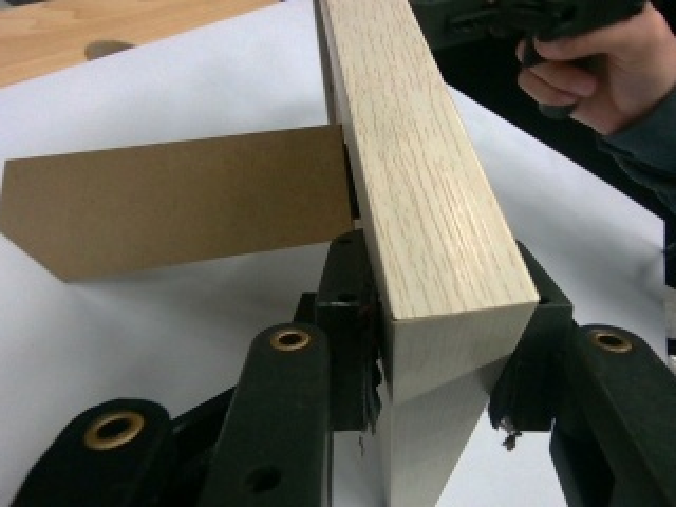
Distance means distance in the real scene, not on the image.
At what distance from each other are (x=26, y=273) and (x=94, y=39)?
0.257 meters

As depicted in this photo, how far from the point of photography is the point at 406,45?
0.379 ft

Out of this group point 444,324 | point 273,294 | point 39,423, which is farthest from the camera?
point 273,294

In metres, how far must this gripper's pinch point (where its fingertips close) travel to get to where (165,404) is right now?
0.163

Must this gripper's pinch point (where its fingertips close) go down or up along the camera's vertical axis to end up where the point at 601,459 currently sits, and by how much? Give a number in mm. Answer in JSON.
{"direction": "down", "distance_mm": 29}

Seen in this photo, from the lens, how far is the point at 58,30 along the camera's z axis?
0.394 metres

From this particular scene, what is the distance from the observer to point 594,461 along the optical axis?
2.55 inches

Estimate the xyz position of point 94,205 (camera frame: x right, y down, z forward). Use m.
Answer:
(-0.109, -0.021, 0.216)

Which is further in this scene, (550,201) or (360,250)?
(550,201)

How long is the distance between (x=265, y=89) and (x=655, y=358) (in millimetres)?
391

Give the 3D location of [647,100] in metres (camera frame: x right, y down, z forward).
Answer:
(0.184, -0.091, 0.256)

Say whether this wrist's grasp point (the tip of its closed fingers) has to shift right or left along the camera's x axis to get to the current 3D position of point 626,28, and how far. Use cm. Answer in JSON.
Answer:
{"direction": "right", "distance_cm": 12.6}

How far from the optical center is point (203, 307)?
0.842ft

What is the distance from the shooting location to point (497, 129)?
1.662 feet

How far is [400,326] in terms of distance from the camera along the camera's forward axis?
0.210 feet

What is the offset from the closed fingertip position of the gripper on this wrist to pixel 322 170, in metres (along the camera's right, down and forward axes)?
(-0.027, -0.039, 0.093)

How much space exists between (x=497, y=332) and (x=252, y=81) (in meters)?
0.386

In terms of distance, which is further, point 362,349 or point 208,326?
point 208,326

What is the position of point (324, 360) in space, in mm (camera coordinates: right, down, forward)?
(-2, 16, 68)

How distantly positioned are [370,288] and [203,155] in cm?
14.6

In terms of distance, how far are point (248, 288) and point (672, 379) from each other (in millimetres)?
235

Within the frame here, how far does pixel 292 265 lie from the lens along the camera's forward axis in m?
0.295

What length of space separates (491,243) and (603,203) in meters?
0.496

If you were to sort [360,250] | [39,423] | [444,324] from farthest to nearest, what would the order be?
[39,423]
[360,250]
[444,324]

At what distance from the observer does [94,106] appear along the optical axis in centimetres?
32.6

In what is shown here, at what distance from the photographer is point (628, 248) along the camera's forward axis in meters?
0.441

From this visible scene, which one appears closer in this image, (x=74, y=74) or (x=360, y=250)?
(x=360, y=250)
